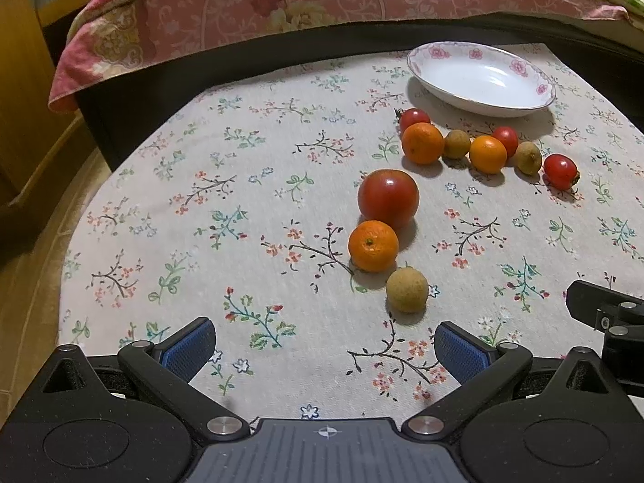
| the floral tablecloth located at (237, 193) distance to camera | 0.273 metres |
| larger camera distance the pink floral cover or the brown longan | the pink floral cover |
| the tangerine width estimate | 0.031 metres |
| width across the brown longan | 0.025 metres |
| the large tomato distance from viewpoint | 0.213 metres |
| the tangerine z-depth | 0.202 metres |
